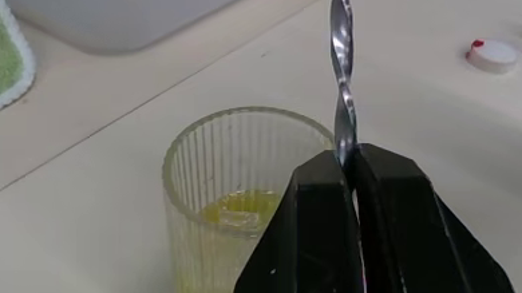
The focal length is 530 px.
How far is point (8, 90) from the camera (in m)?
0.357
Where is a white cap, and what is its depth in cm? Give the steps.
Pixel: (490, 56)
Endpoints: (466, 56), (518, 56)
Size in the image = 518 - 466 = 52 px
Physical size ≈ 4.2 cm
Distance from the camera = focal length × physical size / size in the image = 530 × 4.2 / 52 = 42.8 cm
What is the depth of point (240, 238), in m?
0.179
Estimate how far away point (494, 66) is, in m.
0.429
